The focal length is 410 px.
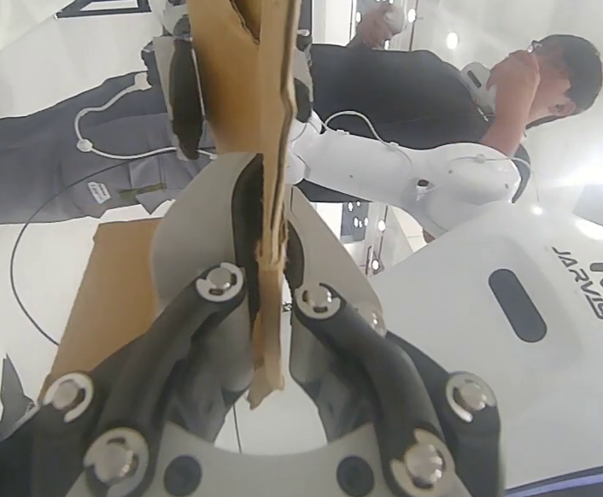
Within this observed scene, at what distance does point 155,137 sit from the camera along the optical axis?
2.470 ft

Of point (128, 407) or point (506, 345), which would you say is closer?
point (128, 407)

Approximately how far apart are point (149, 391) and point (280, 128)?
2.33 inches

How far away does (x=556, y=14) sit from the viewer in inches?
193.87

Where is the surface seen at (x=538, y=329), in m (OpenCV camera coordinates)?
(0.189, 0.064, 0.344)

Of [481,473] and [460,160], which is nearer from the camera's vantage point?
[481,473]

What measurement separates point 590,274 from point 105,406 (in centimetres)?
40.0

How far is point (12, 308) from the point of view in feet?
4.53

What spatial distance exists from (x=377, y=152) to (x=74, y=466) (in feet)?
2.04

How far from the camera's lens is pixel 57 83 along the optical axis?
1584 mm

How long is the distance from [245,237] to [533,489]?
0.34 metres

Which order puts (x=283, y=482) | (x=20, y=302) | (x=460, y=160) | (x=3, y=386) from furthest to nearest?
(x=20, y=302)
(x=3, y=386)
(x=460, y=160)
(x=283, y=482)

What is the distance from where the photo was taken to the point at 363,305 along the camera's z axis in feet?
0.32

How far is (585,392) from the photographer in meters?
0.32

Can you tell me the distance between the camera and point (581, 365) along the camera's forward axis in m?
0.32

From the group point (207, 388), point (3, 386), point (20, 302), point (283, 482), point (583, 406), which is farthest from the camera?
point (20, 302)

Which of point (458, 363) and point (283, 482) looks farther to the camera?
point (458, 363)

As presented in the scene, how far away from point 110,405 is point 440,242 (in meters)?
0.42

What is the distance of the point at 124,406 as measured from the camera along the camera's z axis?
2.71 inches

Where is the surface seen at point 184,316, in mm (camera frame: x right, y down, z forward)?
(-24, 14, 84)

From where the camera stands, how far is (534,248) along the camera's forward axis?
38.2 centimetres

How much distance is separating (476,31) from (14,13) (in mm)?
7168

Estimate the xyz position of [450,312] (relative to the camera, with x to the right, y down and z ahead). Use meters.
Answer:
(0.133, 0.056, 0.382)
